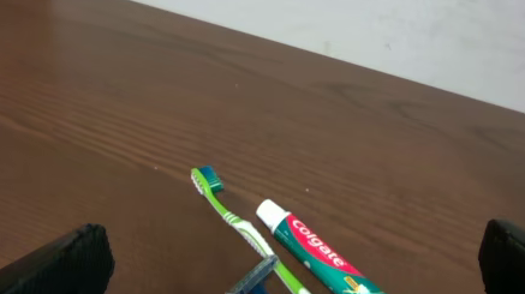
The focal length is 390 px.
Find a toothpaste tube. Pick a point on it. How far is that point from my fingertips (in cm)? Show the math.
Where the fingertips would meet: pixel (283, 242), depth ≈ 9.5 cm
Toothpaste tube: pixel (351, 288), depth ≈ 26.1 cm
Ahead = object depth − fingertip depth = 26.1 − 9.5 = 16.6 cm
Right of the fingertips ≈ 4.4 cm
Down from the fingertips ≈ 9.1 cm
Straight-line distance = √(ahead² + right² + down²) = √(16.6² + 4.4² + 9.1²) = 19.4 cm
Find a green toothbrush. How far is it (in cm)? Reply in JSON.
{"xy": [207, 181], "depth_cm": 32.7}
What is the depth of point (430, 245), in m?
0.330
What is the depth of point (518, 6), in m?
0.529
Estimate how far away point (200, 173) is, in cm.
33.3
